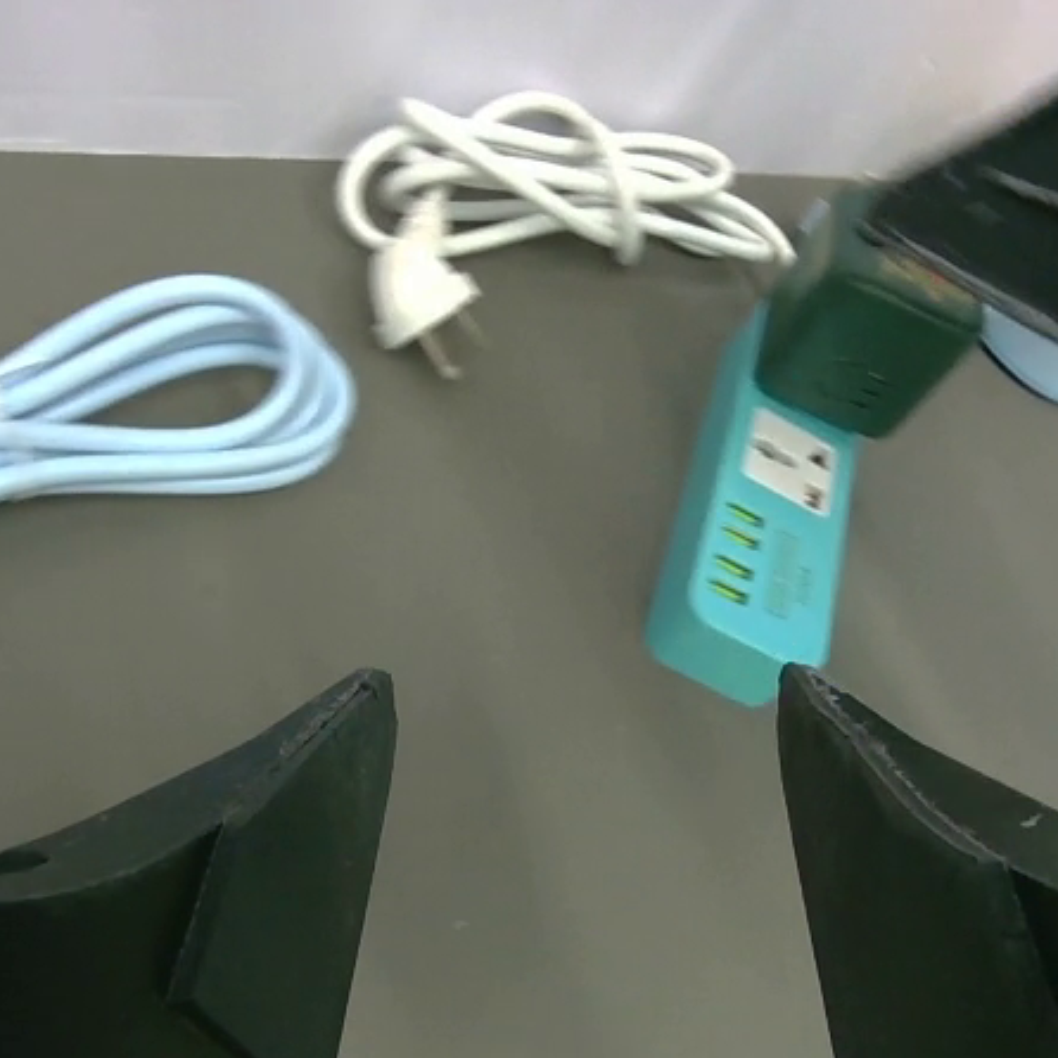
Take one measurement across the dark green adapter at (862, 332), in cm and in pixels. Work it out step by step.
Actual size ≈ 6.2 cm
Edges: (796, 265), (925, 395)
Apparent size = √((925 − 796)² + (395 − 265)²) = 183 px
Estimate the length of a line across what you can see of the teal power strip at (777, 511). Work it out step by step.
Actual size ≈ 5.5 cm
Edges: (687, 486), (845, 530)
Apparent size = √((845 − 687)² + (530 − 486)²) = 164 px
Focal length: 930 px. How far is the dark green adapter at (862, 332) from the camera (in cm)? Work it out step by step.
Depth = focal length × actual size / apparent size = 930 × 6.2 / 183 = 31.5 cm
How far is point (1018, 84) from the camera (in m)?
0.473
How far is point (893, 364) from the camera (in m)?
0.307
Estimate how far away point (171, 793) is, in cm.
9.5
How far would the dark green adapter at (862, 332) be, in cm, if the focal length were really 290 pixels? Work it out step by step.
Depth = focal length × actual size / apparent size = 290 × 6.2 / 183 = 9.8 cm
